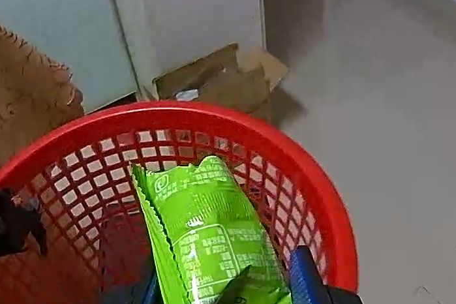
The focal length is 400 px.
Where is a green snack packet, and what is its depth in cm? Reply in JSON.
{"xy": [218, 267], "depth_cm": 9.8}
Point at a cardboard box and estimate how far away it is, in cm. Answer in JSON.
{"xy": [232, 79], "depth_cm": 96.9}
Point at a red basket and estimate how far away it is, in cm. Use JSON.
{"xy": [29, 293], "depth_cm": 22.4}
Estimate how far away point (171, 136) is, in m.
0.247
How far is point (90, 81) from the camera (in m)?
1.189
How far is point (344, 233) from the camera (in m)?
0.166
